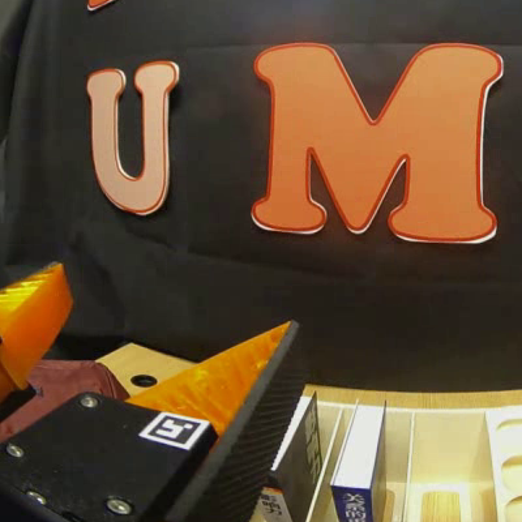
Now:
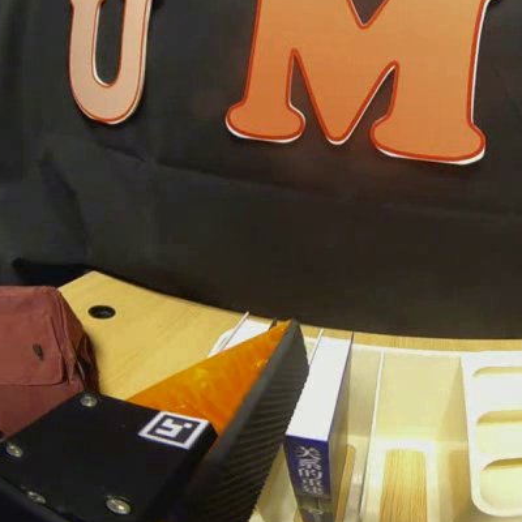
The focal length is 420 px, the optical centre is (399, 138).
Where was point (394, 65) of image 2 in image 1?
[405, 158]
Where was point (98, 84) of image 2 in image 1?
[124, 177]
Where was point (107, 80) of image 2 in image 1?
[133, 173]
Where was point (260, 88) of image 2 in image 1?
[281, 185]
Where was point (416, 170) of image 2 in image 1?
[435, 250]
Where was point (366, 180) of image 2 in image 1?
[387, 262]
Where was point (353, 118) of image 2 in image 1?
[370, 208]
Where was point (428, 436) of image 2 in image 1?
[460, 479]
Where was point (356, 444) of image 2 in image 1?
[395, 489]
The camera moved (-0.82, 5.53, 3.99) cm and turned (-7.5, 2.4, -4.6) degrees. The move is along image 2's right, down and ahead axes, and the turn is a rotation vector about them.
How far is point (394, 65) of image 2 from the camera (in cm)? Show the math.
Same point in image 1: (405, 158)
Lens distortion: too large to triangulate
Depth ≈ 51.7 cm
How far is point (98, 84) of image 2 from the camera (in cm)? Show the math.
Same point in image 1: (124, 177)
Lens distortion: too large to triangulate
Depth ≈ 55.1 cm
